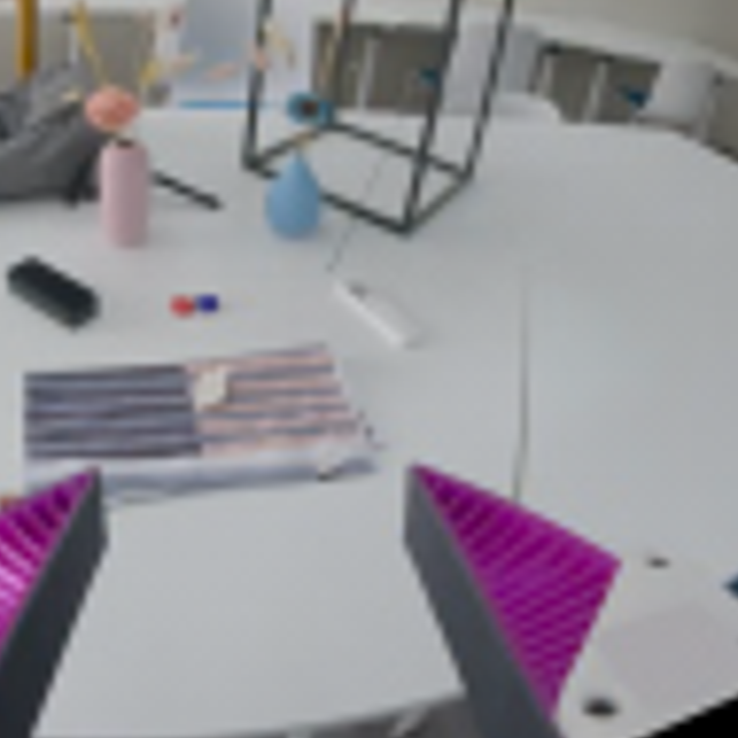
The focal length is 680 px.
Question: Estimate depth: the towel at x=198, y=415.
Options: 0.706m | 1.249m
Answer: 0.706m

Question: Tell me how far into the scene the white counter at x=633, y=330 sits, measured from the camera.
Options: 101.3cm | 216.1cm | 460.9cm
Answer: 101.3cm

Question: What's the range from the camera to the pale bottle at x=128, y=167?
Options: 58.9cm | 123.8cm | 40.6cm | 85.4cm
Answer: 85.4cm

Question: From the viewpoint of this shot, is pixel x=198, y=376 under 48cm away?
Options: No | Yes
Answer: No

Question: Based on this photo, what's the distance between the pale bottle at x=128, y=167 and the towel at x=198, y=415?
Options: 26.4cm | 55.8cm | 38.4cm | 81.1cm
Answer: 38.4cm

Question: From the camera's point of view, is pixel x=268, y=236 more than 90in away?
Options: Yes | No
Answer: No

